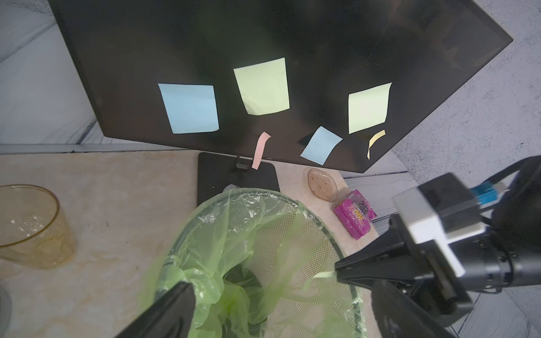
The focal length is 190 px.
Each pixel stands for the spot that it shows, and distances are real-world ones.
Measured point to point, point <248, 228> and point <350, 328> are 6.5 inches apart.
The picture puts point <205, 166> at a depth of 20.5 inches.
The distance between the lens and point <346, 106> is 14.3 inches.
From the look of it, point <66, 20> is 7.6 inches from the camera.
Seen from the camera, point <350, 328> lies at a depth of 8.7 inches.
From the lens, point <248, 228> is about 10.4 inches away.
